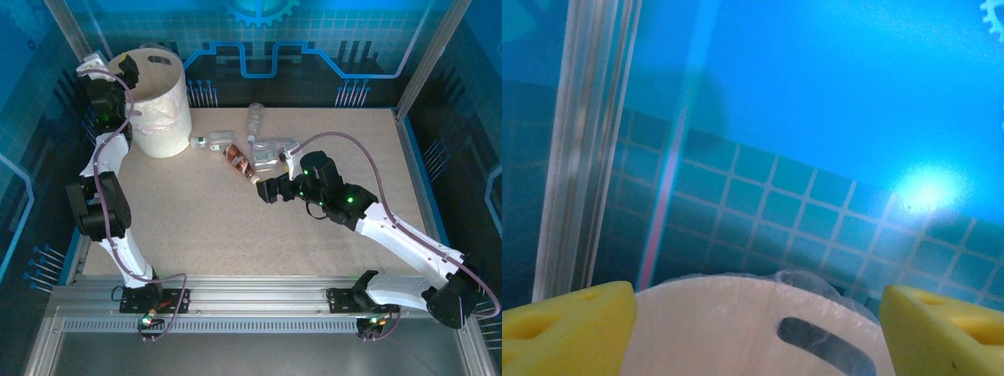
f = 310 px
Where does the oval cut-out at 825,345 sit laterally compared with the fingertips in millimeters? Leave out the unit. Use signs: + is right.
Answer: +60
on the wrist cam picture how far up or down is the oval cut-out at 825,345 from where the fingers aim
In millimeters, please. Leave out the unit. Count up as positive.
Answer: -171
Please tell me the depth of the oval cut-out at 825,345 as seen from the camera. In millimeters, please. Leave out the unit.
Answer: 265
